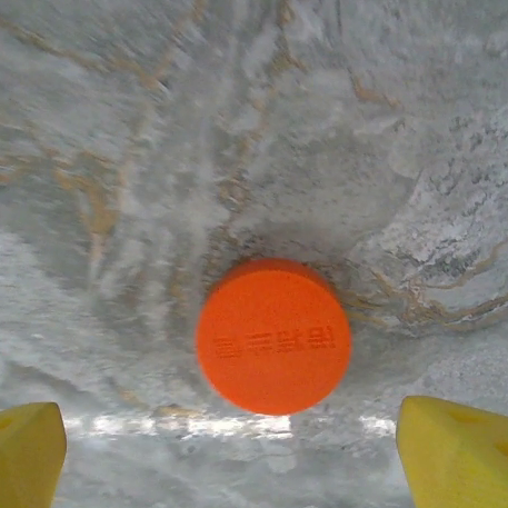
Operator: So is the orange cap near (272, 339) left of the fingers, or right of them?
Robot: Right, that's it.
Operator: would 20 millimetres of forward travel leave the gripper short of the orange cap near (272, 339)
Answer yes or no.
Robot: yes
